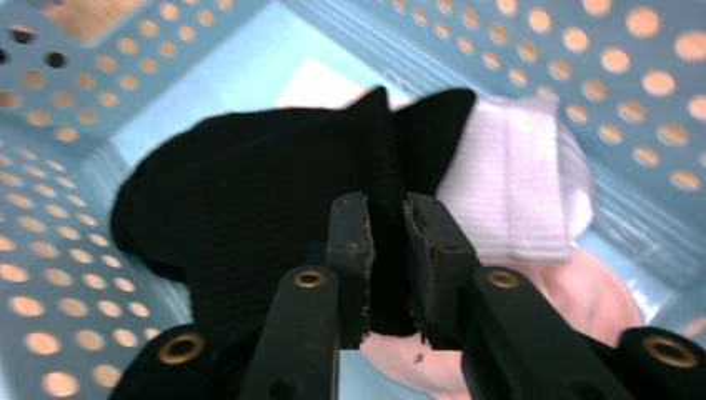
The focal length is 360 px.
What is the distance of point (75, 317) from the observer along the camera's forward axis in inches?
5.05

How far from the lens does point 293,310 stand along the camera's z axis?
2.43 inches

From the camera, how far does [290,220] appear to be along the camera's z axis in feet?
0.42

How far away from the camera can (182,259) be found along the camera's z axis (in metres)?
0.15

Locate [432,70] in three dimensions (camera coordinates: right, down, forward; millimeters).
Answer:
(43, -69, 194)

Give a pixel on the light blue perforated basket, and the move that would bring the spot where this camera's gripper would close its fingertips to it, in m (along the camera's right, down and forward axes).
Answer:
(67, 217), offset (-0.144, 0.002, 0.058)

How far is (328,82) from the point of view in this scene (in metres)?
0.20

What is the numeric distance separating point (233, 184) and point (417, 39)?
0.13m

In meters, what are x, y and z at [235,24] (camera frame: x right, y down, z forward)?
(-0.075, -0.112, 0.231)

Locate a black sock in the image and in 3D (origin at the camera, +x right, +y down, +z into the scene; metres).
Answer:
[250,200], at (-0.041, 0.001, 0.146)

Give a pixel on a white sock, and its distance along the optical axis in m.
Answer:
(515, 192), 0.138 m

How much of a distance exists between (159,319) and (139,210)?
0.05 metres

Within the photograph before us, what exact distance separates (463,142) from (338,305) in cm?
10.7

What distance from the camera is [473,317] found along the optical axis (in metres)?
0.07

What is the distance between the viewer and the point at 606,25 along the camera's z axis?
0.12 meters

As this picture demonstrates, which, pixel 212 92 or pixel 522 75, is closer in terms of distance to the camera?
pixel 522 75

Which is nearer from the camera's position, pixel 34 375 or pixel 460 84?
pixel 34 375

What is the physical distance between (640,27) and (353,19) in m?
0.15

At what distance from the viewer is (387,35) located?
0.21 m

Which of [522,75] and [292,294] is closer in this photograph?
[292,294]
